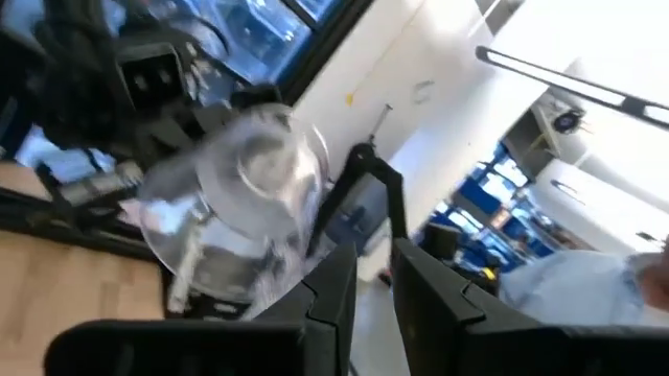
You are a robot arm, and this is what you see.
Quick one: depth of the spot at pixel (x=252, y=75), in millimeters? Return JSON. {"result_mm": 2753}
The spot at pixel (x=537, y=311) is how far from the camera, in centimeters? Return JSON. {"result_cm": 63.6}
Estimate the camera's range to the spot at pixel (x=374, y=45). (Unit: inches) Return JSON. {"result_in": 85.9}
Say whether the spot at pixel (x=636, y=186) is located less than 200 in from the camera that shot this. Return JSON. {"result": true}
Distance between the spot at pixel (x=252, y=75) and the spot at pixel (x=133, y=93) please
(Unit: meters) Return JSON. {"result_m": 2.705}
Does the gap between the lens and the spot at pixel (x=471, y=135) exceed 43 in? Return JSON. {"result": true}
